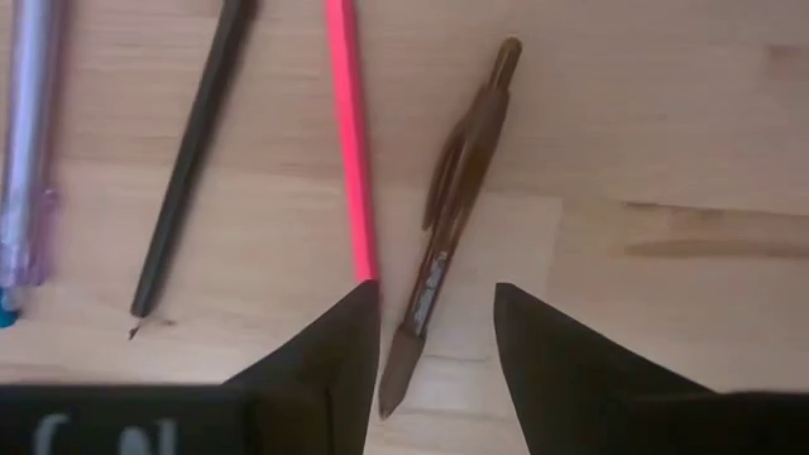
If the gripper moves left in the camera's view, relative to the lavender pen seen at x=27, y=139 is it heading toward it or away from it? -> toward it
If the lavender pen seen at x=27, y=139 had to be moved to sit on the centre marker, should it go right or left? -> right
